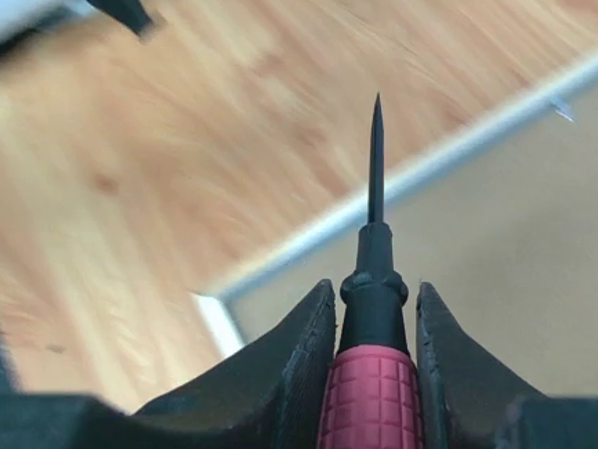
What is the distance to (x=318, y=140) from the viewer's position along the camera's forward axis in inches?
19.09

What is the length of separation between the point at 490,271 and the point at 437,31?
230mm

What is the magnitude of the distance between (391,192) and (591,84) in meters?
0.187

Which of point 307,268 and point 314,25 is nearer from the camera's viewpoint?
point 307,268

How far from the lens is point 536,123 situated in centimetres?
43.7

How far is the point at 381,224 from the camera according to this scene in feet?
0.512

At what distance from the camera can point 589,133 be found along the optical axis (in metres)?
0.423

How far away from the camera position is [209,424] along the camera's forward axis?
6.5 centimetres

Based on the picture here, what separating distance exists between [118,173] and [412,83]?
25.3 cm

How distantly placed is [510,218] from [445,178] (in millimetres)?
57

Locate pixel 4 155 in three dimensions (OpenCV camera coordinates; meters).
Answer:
(-0.244, -0.059, 0.548)

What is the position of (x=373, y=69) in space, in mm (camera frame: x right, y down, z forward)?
(65, -132, 503)

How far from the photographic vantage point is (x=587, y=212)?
15.63 inches

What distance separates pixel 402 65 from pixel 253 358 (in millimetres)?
441

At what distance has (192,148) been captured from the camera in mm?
508

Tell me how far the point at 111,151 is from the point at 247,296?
189mm

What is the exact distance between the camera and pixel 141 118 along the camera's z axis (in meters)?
0.534

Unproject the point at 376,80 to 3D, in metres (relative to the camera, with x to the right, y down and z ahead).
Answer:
(0.066, -0.122, 0.498)

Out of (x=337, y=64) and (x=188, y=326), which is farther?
(x=337, y=64)

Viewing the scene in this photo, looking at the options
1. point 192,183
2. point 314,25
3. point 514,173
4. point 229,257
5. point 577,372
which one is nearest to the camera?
point 577,372

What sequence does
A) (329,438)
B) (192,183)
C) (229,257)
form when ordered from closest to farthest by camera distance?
1. (329,438)
2. (229,257)
3. (192,183)

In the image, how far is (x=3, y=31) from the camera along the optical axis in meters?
0.577
